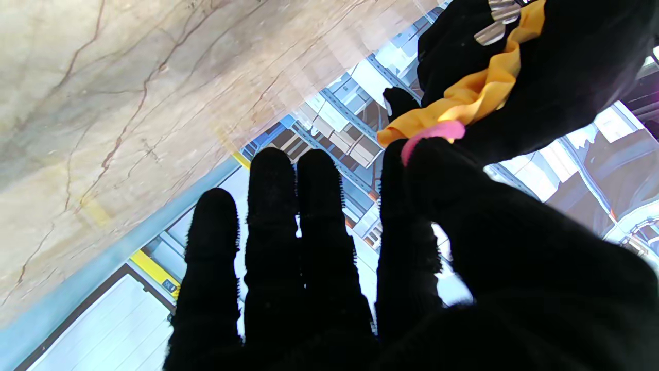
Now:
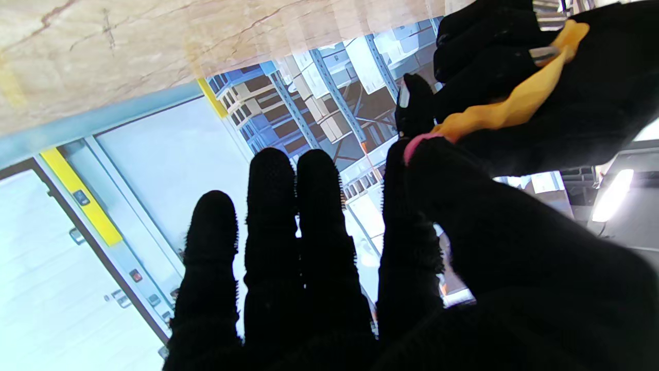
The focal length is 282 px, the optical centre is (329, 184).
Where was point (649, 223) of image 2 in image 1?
out of view
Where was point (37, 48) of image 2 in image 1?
[105, 185]
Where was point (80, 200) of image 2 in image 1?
[168, 288]
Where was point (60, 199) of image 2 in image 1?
[153, 292]
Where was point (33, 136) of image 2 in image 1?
[122, 246]
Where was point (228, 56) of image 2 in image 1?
[251, 127]
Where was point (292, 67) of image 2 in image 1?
[308, 112]
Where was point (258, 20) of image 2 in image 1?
[264, 91]
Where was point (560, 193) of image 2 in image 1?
[643, 132]
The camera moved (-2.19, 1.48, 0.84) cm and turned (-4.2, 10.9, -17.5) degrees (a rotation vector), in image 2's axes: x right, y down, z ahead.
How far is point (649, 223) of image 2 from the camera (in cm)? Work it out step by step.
In image 1: out of view, so can't triangulate
Depth ≈ 278.1 cm
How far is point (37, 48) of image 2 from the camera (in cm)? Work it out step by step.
In image 1: (105, 185)
Lens distortion: too large to triangulate
Depth ≈ 20.2 cm
